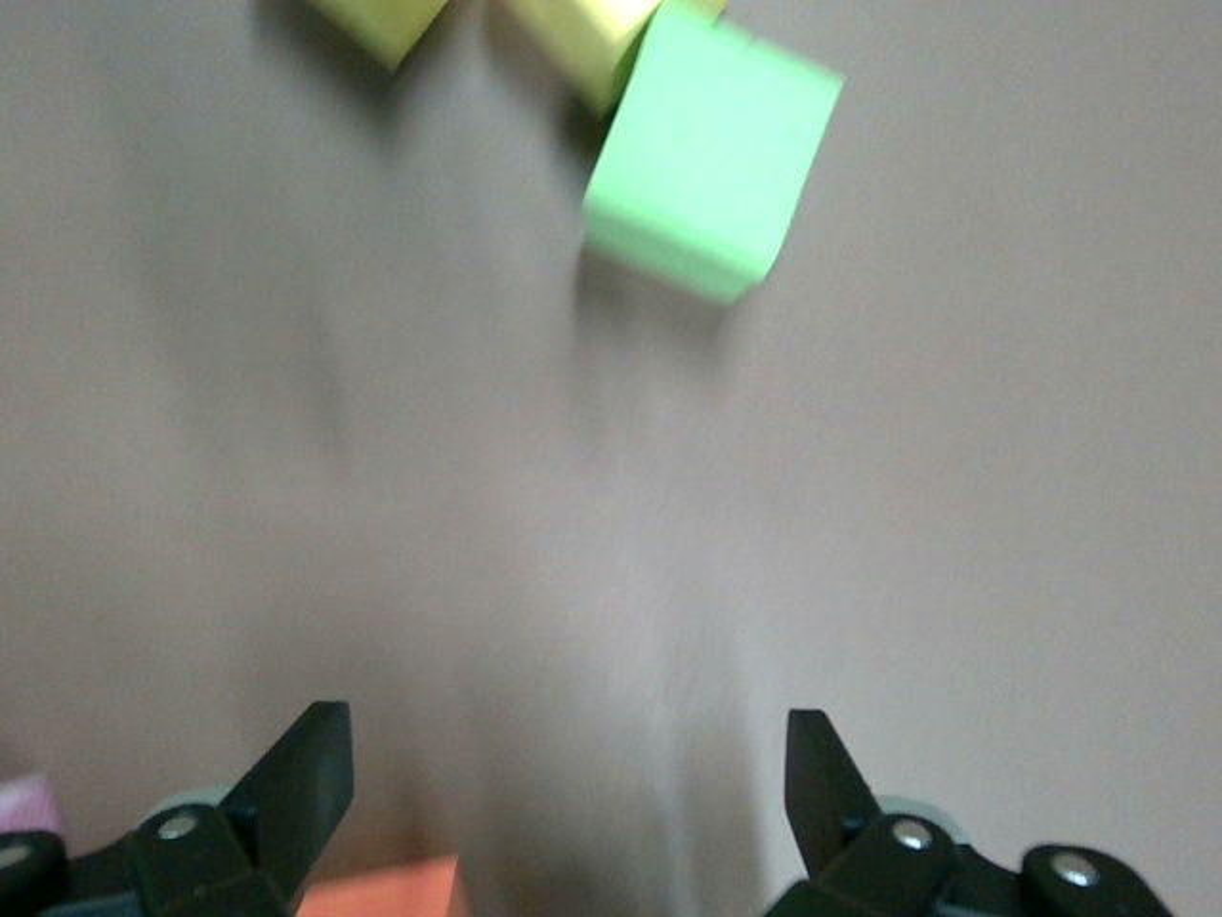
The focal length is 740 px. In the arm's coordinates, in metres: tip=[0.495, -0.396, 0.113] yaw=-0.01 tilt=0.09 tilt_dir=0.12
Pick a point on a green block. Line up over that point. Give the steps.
Green block: pixel (713, 153)
Spot straight below the gripper: (562, 605)
Gap right in the picture ≈ 0.048 m
Gap up in the picture ≈ 0.148 m
Picture right, in the arm's axes = (cos(yaw), sin(yaw)) = (cos(-0.01), sin(-0.01)) = (1.000, -0.010)
Picture up, in the arm's axes = (-sin(yaw), cos(yaw)) = (0.010, 1.000)
Move = gap right · picture right + gap up · picture up = 0.048 · (1.000, -0.010) + 0.148 · (0.010, 1.000) = (0.049, 0.148) m
Goal = tip + move = (0.495, -0.396) + (0.049, 0.148) = (0.544, -0.248) m
Distance to move = √(0.049² + 0.148²) = 0.156 m
Lined up before moving (within 0.02 m)? 0.156 ≥ 0.02, so no
